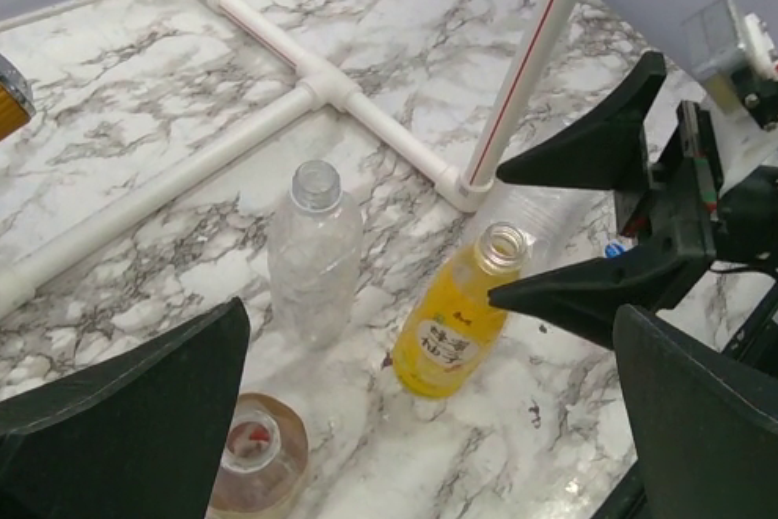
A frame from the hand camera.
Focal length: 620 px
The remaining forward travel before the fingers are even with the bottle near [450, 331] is 0.140 metres.
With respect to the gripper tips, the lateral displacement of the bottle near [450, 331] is 0.002 metres right.
